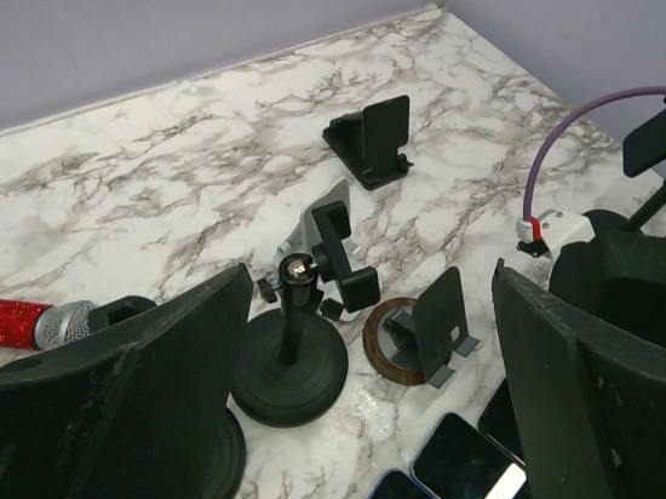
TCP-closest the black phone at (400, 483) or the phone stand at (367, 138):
the black phone
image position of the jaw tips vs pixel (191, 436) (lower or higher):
higher
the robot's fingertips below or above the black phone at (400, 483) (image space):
above
